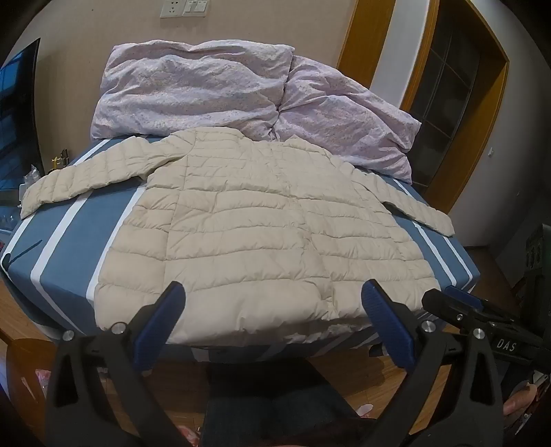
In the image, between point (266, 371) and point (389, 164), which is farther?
point (389, 164)

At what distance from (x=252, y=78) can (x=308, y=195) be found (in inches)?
16.81

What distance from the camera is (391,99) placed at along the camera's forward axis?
2.373 feet

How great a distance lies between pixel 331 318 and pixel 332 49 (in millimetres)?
847

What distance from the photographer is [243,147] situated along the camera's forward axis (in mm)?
516

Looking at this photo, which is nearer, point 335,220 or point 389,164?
point 335,220

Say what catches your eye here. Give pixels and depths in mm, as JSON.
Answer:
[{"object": "cream quilted puffer jacket", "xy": [262, 220], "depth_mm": 317}, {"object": "crumpled lilac duvet", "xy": [241, 89], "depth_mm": 537}]

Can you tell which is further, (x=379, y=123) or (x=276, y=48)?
(x=379, y=123)

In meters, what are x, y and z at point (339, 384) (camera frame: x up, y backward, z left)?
(-0.722, -0.737, -0.296)

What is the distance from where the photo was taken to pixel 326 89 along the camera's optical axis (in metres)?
0.57

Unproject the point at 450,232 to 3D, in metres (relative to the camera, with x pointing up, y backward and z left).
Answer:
(-0.025, -0.539, -0.596)

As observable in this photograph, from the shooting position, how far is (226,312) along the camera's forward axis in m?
0.20

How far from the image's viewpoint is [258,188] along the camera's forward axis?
38.5 centimetres

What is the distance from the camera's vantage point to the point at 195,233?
0.28 m

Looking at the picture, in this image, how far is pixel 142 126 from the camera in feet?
1.65

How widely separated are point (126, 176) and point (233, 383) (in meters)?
0.46

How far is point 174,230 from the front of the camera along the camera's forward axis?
27.4cm

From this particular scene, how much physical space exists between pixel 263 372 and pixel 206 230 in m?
0.33
